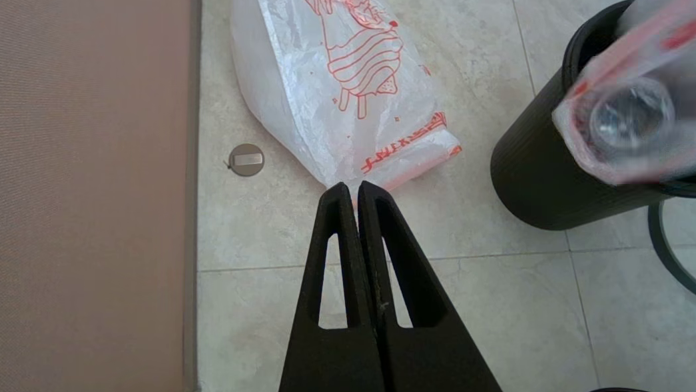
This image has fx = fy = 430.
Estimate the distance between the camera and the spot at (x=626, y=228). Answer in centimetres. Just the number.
75.9
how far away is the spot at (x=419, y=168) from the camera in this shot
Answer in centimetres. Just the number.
66.1
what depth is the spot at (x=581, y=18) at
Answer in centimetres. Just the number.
93.6
